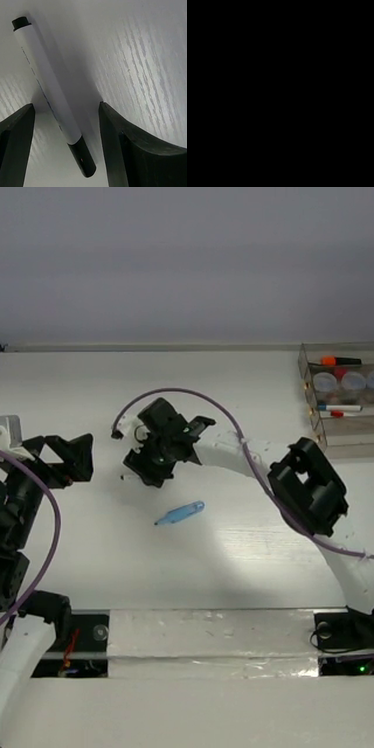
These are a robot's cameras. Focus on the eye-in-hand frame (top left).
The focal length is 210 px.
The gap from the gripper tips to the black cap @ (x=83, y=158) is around 4.0 centimeters.
